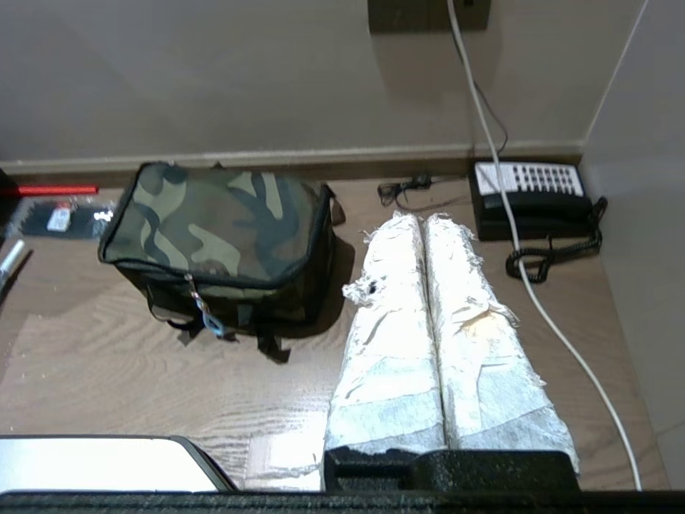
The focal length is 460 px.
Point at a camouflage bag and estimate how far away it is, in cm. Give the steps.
Pixel: (219, 238)
Endpoints: (116, 211), (327, 281)
Apparent size = √((327 − 116)² + (281 − 211)²) = 222 px
True size ≈ 34.6 cm
Distance from the camera = focal length × true size ÷ apparent size = 460 × 34.6 ÷ 222 = 71.7 cm
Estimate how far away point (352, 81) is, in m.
0.77
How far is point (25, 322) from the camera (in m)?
0.82
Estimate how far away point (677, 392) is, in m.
0.62
